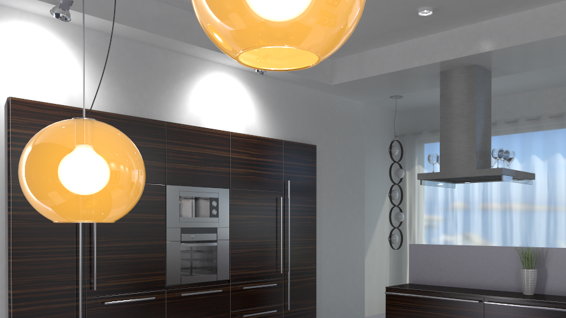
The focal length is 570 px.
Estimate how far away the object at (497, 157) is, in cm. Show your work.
Edges: (497, 148), (497, 168)
True span ≈ 20.6 cm
Apparent span = 168 − 148 = 20 px
Depth = focal length × true span ÷ apparent span = 570 × 20.6 ÷ 20 = 587.1 cm
